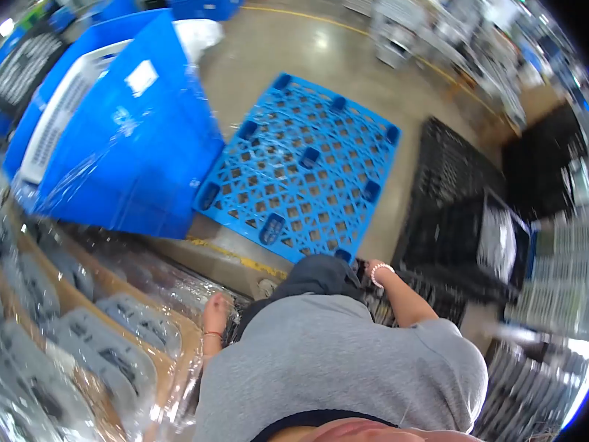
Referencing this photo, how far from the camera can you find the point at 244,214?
4.170ft

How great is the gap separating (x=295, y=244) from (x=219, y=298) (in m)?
0.78

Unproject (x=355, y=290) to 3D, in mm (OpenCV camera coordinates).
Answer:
(151, 168, 522)

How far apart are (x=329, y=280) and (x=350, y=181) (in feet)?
3.02

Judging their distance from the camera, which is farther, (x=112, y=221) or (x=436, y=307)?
(x=436, y=307)

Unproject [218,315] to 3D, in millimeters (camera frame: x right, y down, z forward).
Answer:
(-189, 237, 513)

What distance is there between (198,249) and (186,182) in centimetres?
44.5

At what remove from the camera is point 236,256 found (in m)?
1.34

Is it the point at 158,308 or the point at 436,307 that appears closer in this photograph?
the point at 158,308

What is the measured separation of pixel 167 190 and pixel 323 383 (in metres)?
1.01

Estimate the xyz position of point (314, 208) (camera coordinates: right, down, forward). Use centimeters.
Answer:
(11.8, -7.0, 131.5)

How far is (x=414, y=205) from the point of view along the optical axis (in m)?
1.35

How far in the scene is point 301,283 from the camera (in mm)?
561

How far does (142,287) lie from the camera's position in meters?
0.68

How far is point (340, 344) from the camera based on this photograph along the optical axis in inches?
8.02

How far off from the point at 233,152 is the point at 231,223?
43.4 cm

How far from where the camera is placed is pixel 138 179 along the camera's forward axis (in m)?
0.67

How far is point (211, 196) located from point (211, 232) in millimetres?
232

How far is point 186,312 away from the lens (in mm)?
745

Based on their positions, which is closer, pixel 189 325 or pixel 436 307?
pixel 189 325

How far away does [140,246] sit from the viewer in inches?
46.76
